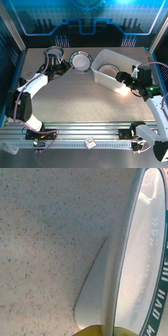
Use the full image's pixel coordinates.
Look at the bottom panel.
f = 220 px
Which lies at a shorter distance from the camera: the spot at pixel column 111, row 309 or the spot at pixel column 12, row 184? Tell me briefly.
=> Closer: the spot at pixel column 111, row 309
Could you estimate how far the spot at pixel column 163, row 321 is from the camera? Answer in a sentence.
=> I'd say 216 mm.
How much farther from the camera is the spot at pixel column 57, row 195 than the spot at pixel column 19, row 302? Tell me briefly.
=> 59 mm more distance.
